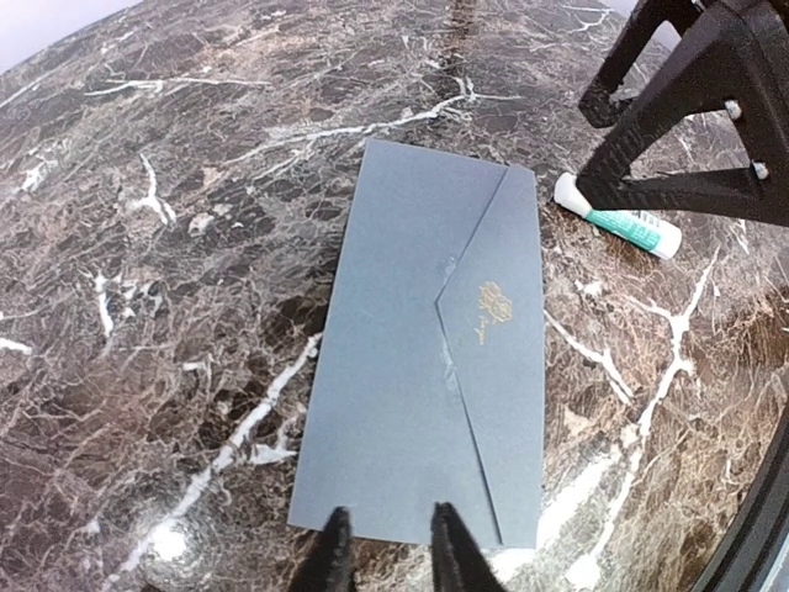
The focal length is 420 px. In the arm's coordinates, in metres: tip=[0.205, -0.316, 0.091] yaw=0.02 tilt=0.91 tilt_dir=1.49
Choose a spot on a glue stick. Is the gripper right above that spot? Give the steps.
Glue stick: pixel (642, 228)
Where the gripper would land: (370, 515)
Gap right in the picture ≈ 0.165 m
Gap up in the picture ≈ 0.146 m
Picture right, in the arm's axes = (cos(yaw), sin(yaw)) = (cos(0.02), sin(0.02)) = (1.000, 0.020)
Picture up, in the arm's axes = (-sin(yaw), cos(yaw)) = (-0.020, 1.000)
Move = gap right * picture right + gap up * picture up = 0.165 * (1.000, 0.020) + 0.146 * (-0.020, 1.000) = (0.162, 0.149) m
New position = tip + move = (0.205, -0.316) + (0.162, 0.149) = (0.367, -0.167) m
Length of the move = sqrt(0.162^2 + 0.149^2) = 0.220 m
Lined up (within 0.02 m)? 0.220 >= 0.02, so no
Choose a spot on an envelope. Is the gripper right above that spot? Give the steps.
Envelope: pixel (425, 410)
Where the gripper would land: (370, 515)
Gap right in the picture ≈ 0.025 m
Gap up in the picture ≈ 0.047 m
Picture right, in the arm's axes = (cos(yaw), sin(yaw)) = (cos(0.02), sin(0.02)) = (1.000, 0.020)
Picture up, in the arm's axes = (-sin(yaw), cos(yaw)) = (-0.020, 1.000)
Move = gap right * picture right + gap up * picture up = 0.025 * (1.000, 0.020) + 0.047 * (-0.020, 1.000) = (0.024, 0.048) m
New position = tip + move = (0.205, -0.316) + (0.024, 0.048) = (0.229, -0.268) m
Length of the move = sqrt(0.024^2 + 0.048^2) = 0.054 m
Lined up (within 0.02 m)? 0.054 >= 0.02, so no
